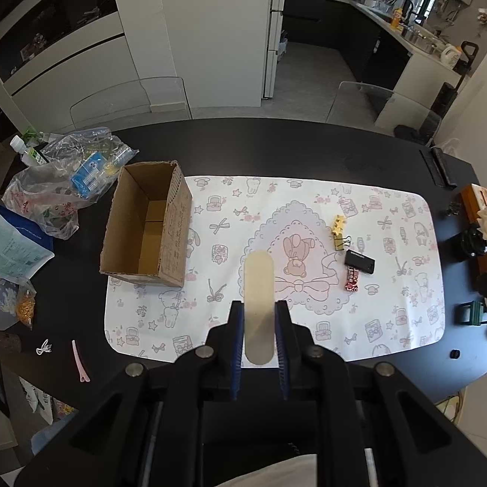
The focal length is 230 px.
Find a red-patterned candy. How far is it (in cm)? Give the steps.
Position in the image: (352, 281)
Edge pixels: (350, 292), (354, 267)
Apparent size = √((354 − 350)² + (292 − 267)²) = 25 px
Physical size ≈ 5.0 cm
Distance from the camera = focal length × physical size ÷ apparent size = 230 × 5.0 ÷ 25 = 46.0 cm
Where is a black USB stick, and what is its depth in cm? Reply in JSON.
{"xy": [360, 262], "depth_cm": 44.1}
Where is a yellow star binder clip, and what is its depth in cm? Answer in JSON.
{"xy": [338, 232], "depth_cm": 45.9}
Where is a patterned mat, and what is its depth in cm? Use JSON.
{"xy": [291, 195], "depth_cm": 49.2}
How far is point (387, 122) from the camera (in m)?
1.516
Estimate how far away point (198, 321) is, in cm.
40.6
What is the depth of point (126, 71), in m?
1.085
